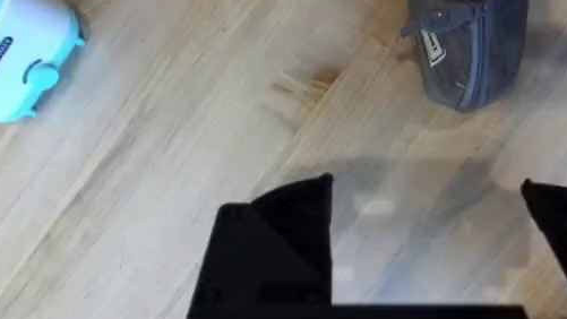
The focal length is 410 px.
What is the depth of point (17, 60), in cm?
35.7
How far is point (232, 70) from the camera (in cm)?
39.2
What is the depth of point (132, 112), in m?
0.400
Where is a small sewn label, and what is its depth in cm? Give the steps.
Position in the image: (436, 52)
Edges: (430, 33), (438, 62)
Size in the image = sqrt((438 - 430)^2 + (62 - 33)^2) = 30 px
Physical size: about 2.5 cm
Distance = focal length * physical size / size in the image = 410 * 2.5 / 30 = 34.2 cm
